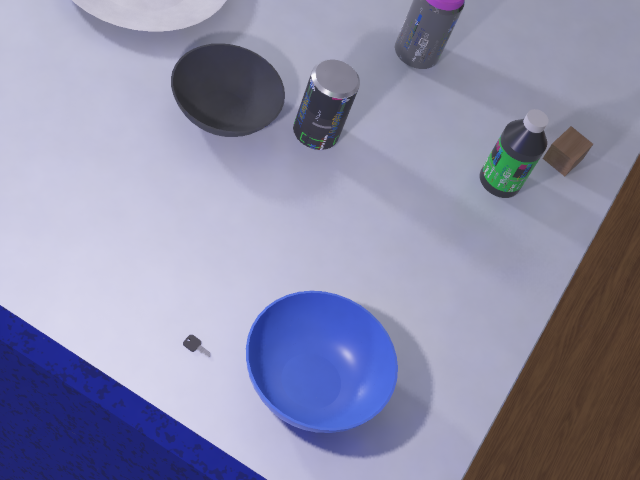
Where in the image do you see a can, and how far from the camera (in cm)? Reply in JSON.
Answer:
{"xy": [326, 104], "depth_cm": 160.0}

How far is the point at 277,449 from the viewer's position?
142.5 centimetres

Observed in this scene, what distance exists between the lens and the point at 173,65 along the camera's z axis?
170.8cm

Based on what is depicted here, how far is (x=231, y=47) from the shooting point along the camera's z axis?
1.687 metres

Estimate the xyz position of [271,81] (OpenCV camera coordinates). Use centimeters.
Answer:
(-6.7, -21.9, 168.5)

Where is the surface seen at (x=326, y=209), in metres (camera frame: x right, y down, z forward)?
(0.009, -0.041, 1.633)

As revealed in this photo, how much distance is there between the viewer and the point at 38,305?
4.773 ft

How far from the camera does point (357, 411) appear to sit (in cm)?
145.3

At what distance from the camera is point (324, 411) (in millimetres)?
1461

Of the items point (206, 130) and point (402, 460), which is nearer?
point (402, 460)

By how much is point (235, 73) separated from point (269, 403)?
1.738 ft

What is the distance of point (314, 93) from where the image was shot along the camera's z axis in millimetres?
1600

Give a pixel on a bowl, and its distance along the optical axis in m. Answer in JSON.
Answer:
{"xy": [227, 89], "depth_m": 1.701}

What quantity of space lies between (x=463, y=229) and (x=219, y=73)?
40.3 cm

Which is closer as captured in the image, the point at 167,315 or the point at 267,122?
the point at 167,315

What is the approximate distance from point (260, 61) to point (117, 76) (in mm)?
198

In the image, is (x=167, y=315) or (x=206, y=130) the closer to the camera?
(x=167, y=315)

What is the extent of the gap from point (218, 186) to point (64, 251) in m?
0.228

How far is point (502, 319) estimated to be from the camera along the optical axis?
5.255 ft
